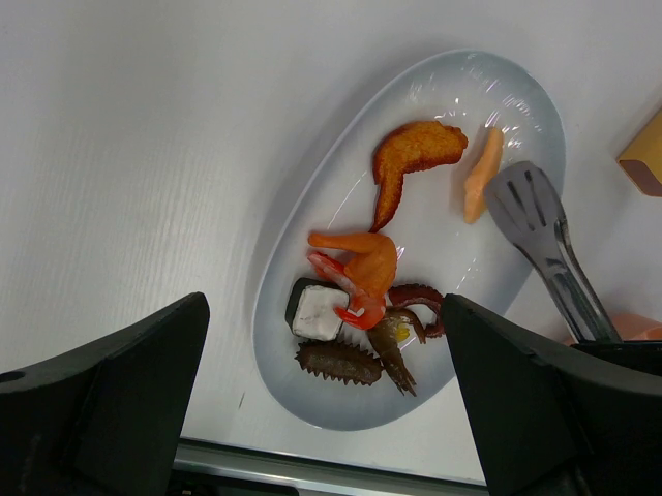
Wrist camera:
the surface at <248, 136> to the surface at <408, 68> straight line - 124 mm
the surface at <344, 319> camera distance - 303 mm
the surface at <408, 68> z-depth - 280 mm
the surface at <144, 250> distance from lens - 303 mm
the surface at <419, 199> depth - 325 mm
